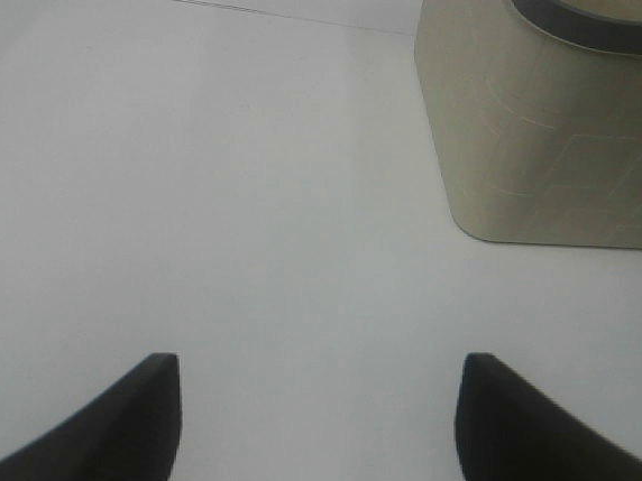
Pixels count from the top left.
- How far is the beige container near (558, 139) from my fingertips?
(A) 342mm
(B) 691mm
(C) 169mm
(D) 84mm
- A
